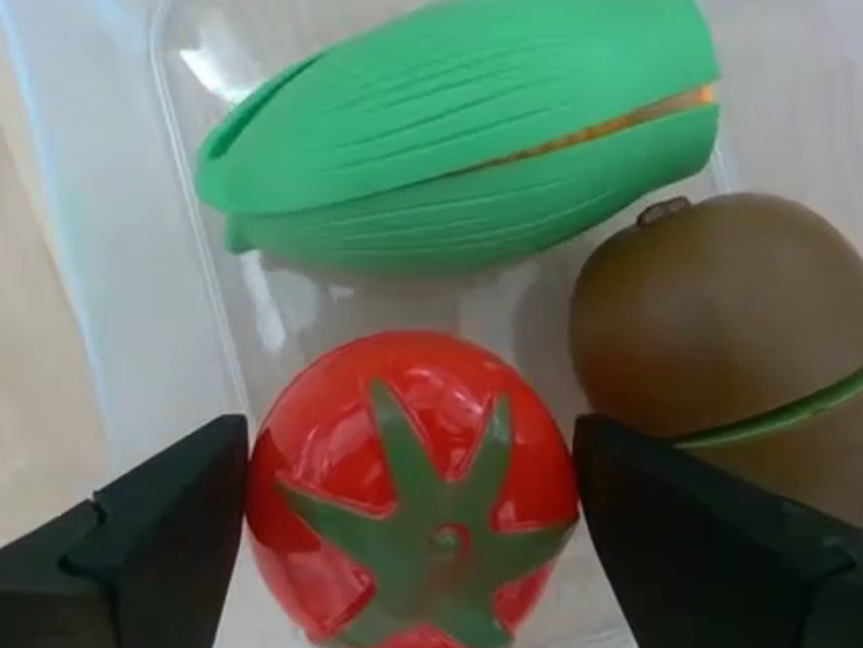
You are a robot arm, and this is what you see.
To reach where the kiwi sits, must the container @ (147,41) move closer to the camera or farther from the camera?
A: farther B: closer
B
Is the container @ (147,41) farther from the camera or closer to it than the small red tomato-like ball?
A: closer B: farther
B
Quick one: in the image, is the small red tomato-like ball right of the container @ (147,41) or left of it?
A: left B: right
B
